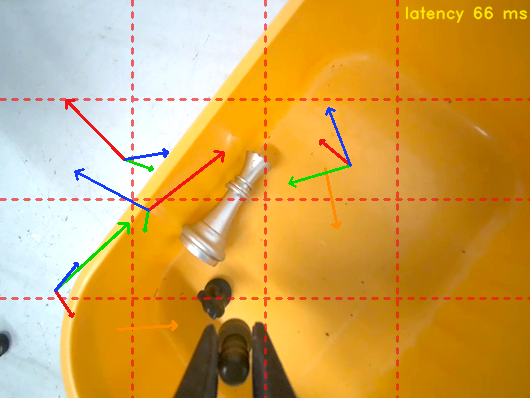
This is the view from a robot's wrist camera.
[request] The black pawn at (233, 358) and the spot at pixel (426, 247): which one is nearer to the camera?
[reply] the black pawn at (233, 358)
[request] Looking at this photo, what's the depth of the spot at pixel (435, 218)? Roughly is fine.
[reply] around 15 cm
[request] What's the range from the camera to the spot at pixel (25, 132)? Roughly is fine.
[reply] around 16 cm
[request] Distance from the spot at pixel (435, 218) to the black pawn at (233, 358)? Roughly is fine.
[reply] around 14 cm
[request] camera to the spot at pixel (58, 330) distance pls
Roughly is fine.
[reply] around 15 cm
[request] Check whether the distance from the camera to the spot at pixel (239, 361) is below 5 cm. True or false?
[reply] false
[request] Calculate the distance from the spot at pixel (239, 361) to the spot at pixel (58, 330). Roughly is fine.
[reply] around 16 cm
